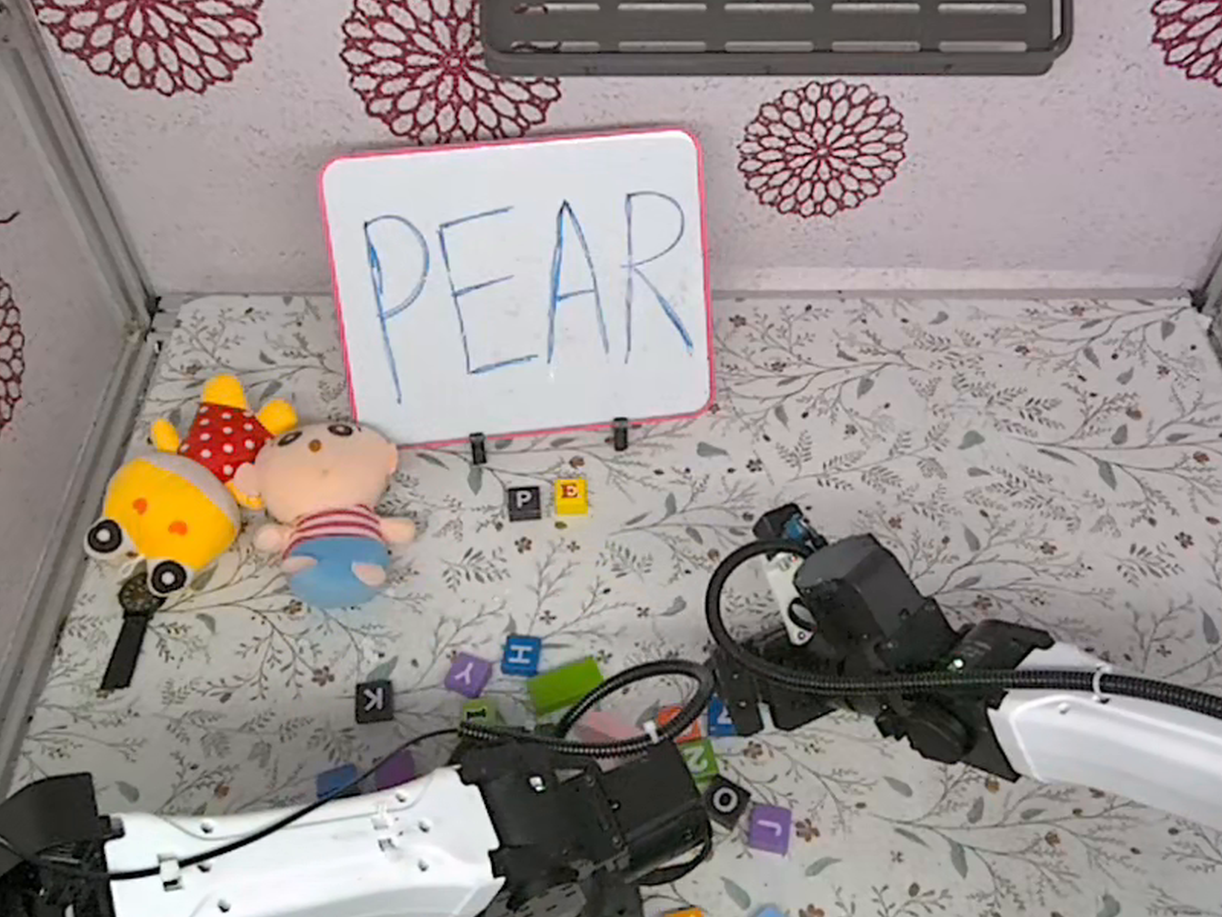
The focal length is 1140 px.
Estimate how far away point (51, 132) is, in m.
1.066
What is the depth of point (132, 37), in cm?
103.7
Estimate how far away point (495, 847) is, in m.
0.545
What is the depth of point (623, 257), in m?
1.061
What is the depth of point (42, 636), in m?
1.009
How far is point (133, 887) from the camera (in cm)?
44.3
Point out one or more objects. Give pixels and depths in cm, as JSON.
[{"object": "pink framed whiteboard", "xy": [524, 285], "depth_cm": 106.2}, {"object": "purple block", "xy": [773, 829], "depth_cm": 86.7}, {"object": "yellow red plush toy", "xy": [174, 509], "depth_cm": 98.4}]
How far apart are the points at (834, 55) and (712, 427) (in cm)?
37.1
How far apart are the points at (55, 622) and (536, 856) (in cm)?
65.3
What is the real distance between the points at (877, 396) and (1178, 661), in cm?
36.5
